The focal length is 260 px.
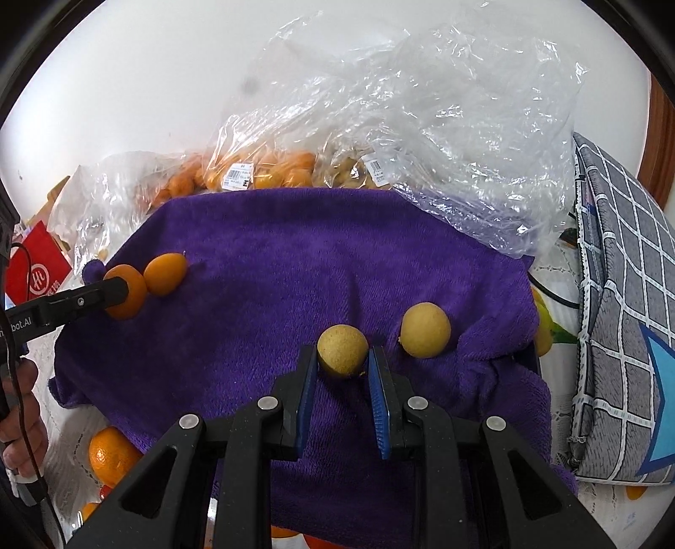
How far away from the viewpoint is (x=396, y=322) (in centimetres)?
14.5

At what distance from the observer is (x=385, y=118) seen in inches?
8.07

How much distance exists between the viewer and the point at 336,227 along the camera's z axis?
20.6 centimetres

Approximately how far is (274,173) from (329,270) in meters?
0.15

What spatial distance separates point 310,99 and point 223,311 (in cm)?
26.1

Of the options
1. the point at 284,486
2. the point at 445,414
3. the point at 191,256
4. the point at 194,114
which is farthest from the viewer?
the point at 194,114

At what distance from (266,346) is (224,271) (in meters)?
0.08

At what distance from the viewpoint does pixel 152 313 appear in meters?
0.17

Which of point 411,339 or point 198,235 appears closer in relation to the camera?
point 411,339

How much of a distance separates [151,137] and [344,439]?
1.995 ft

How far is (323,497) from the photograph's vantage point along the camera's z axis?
0.09 meters

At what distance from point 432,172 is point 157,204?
358 millimetres

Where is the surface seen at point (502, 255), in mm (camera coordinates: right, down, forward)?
(98, -20, 137)

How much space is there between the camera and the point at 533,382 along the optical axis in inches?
3.36

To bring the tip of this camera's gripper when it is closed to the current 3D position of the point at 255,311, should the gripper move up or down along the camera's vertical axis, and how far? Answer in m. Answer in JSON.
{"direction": "up", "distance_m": 0.021}

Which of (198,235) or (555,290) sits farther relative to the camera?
(198,235)

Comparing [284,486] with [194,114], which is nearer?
[284,486]

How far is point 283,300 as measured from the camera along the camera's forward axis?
6.61 inches

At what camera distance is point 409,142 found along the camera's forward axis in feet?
0.64

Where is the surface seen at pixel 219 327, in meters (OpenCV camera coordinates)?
(-0.082, 0.026, 0.157)

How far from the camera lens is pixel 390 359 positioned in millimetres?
130

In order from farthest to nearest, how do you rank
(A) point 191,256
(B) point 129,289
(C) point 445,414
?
(A) point 191,256 > (B) point 129,289 > (C) point 445,414

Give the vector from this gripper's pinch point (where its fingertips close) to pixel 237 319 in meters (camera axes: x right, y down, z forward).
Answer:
(-0.070, -0.016, 0.031)

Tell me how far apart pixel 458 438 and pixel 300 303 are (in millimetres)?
124

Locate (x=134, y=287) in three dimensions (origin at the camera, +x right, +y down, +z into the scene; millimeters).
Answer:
(-152, 0, 144)

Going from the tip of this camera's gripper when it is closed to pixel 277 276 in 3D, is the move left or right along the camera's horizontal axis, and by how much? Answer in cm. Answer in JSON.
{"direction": "left", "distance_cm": 4.8}

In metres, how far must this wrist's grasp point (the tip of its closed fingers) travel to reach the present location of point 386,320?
0.04
